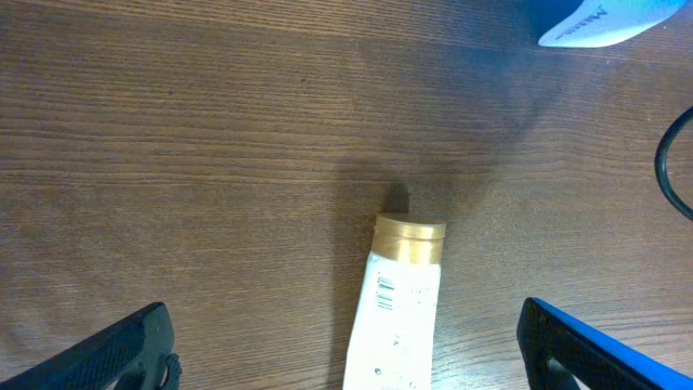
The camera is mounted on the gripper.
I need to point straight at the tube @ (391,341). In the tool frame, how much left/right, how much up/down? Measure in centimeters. Shift 3.0 cm to the right and 12.1 cm down.
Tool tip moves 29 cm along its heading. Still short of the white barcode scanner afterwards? No
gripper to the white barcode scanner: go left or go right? It's right for the white barcode scanner.
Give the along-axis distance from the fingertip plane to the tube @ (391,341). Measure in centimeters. About 9.9 cm, forward only.
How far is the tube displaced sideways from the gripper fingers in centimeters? 3.0 cm to the right.
